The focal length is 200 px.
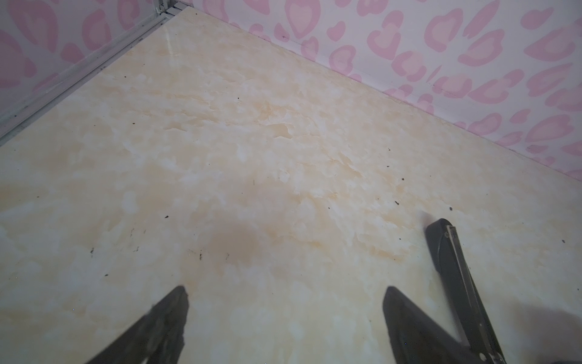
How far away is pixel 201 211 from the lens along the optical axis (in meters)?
0.23

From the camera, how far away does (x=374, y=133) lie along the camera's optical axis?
38.1 cm

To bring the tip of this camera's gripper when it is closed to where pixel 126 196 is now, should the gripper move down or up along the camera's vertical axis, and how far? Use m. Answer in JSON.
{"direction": "up", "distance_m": 0.036}

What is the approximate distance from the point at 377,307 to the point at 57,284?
1.012 feet

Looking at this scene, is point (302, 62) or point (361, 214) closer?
point (361, 214)

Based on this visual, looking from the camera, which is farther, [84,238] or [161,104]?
[161,104]

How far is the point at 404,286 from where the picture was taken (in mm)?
251

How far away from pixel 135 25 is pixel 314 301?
57.5 cm

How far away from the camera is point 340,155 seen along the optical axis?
330mm

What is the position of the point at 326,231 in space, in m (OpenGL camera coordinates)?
(0.055, -0.060, -0.259)

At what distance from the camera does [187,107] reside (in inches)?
11.68

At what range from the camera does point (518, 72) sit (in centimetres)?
40.3

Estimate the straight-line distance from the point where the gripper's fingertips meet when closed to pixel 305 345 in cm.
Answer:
14.3

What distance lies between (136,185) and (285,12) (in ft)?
1.38

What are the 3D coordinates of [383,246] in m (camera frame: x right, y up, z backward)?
(0.133, -0.081, -0.270)

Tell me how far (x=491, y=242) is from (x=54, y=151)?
0.60 metres

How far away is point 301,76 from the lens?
1.339 feet

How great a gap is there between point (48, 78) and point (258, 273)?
1.363 ft

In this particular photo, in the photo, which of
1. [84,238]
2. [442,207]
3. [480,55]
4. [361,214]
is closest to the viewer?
[84,238]

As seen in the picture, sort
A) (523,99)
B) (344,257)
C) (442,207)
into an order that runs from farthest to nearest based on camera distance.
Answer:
(523,99) > (442,207) > (344,257)

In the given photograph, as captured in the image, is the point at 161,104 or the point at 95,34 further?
the point at 95,34

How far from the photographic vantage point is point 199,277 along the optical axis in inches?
7.88

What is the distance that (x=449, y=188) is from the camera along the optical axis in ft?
1.19

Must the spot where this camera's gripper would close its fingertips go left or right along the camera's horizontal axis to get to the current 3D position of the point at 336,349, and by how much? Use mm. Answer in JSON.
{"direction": "right", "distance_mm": 54}

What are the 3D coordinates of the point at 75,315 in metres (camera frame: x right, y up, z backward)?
(-0.170, -0.102, -0.165)

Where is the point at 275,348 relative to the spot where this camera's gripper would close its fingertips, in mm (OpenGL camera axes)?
(-7, -95, -95)
